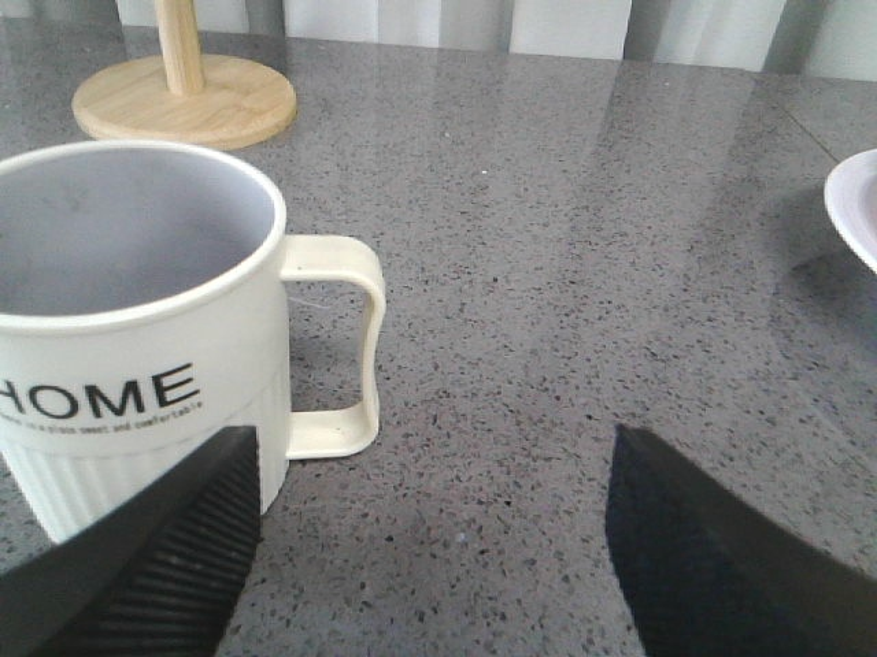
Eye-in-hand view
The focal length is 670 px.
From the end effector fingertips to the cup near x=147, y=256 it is fourteen centimetres.
